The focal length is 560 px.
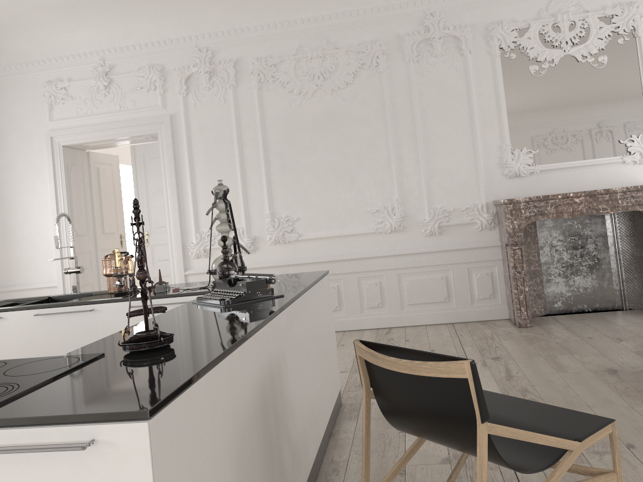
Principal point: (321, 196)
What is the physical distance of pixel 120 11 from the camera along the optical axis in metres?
6.21

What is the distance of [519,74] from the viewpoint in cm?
582

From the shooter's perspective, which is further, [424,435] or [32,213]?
[32,213]

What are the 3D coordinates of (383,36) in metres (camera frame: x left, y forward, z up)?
(-0.67, 6.03, 1.75)

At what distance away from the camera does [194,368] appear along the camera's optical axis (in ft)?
4.66

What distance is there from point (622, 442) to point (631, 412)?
1.40 ft

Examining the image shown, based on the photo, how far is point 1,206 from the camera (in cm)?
667

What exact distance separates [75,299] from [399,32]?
13.7 ft

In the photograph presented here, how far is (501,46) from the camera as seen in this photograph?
19.1 feet

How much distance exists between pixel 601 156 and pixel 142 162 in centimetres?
530

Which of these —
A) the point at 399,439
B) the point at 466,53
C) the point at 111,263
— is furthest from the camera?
the point at 466,53

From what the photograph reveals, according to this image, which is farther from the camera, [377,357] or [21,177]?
[21,177]

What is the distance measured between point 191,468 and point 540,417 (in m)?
1.41

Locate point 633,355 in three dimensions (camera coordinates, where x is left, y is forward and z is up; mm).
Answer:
(-2296, 4079, -1168)

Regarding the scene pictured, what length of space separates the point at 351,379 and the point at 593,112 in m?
3.72

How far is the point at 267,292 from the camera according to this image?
262cm

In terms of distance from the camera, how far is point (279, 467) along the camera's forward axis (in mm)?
2008

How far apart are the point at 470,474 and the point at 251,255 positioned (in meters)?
3.98

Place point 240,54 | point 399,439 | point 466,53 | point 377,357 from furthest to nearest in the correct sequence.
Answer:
point 240,54 > point 466,53 > point 399,439 > point 377,357

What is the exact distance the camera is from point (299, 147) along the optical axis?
6.14m

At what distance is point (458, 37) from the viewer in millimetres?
5883

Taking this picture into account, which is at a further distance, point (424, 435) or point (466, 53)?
point (466, 53)

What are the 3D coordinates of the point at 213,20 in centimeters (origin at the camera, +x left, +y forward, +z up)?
(122, 626, 199)
